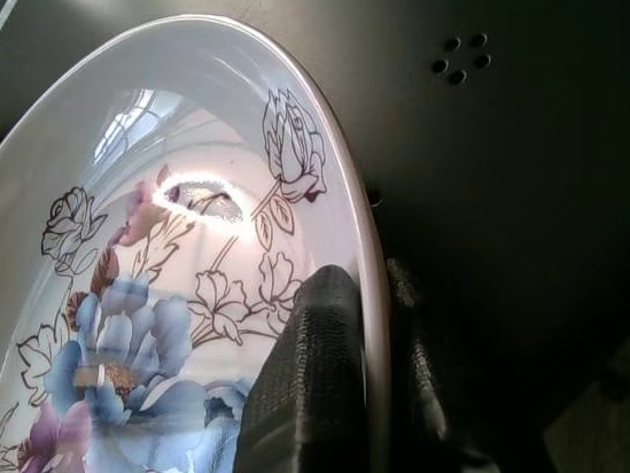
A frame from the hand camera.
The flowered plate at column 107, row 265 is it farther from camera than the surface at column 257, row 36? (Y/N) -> Y
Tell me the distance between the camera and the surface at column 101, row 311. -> approximately 16.2 cm
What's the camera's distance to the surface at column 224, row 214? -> approximately 14.2 cm
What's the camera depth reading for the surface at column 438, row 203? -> approximately 11.6 cm
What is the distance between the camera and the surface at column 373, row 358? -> approximately 6.7 cm
